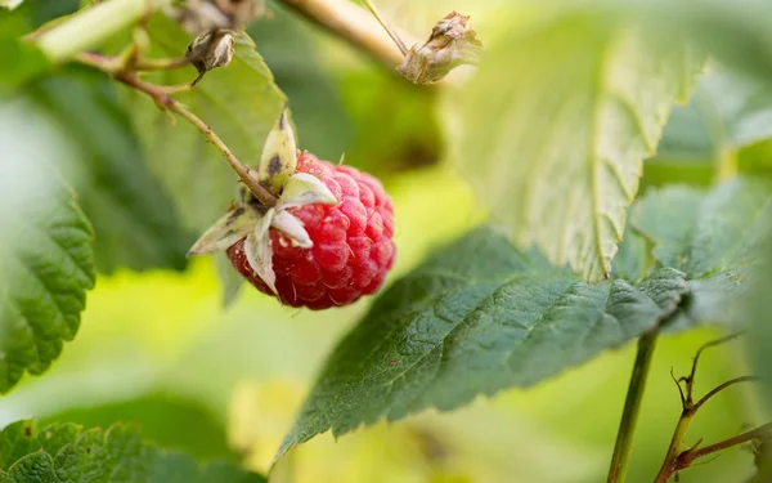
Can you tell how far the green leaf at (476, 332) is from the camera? Maybe 14.0 cm.
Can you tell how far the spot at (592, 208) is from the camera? Maybe 13.6 cm.
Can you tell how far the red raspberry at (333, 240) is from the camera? Maybe 14.5 cm.
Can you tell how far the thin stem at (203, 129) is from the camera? Maybe 14.1 cm.
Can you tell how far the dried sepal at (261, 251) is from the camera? Maybe 14.0 cm.
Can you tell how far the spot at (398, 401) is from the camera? Maybe 13.4 cm.
